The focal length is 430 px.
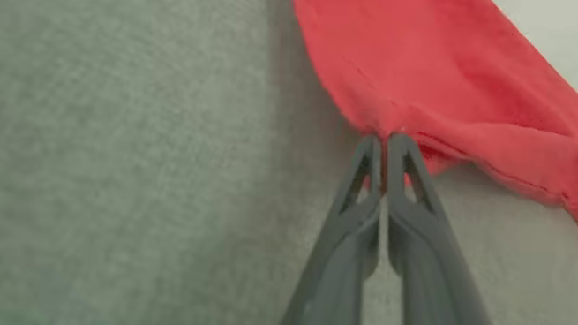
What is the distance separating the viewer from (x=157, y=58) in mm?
107

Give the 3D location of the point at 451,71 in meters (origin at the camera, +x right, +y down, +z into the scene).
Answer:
(0.085, -0.048, 0.212)

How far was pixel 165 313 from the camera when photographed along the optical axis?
8.4 centimetres

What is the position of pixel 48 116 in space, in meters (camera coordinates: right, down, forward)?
(-0.043, -0.009, 0.087)

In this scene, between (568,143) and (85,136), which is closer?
(85,136)

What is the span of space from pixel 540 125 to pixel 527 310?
0.381 ft

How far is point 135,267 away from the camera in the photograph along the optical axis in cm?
8.4

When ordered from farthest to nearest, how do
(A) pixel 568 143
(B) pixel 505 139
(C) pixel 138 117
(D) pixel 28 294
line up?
(A) pixel 568 143 → (B) pixel 505 139 → (C) pixel 138 117 → (D) pixel 28 294

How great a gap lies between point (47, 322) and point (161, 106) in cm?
4.7

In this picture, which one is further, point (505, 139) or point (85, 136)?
point (505, 139)

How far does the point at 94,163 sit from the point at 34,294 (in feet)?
0.079

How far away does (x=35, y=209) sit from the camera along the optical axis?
0.080 metres

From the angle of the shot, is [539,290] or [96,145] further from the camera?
[539,290]

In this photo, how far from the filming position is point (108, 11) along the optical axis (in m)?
0.104

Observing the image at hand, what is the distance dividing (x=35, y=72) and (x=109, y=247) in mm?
36

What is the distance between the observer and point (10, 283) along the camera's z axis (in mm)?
74

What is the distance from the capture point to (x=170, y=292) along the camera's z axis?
8.5cm

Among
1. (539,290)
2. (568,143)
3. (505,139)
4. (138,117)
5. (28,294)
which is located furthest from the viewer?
(568,143)

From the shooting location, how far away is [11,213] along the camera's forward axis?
0.256 feet

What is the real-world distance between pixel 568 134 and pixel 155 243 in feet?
0.783

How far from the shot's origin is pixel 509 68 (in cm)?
22.6

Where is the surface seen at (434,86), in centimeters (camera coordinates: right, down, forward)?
(7.2, -3.8, 20.2)

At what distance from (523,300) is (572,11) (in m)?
0.403
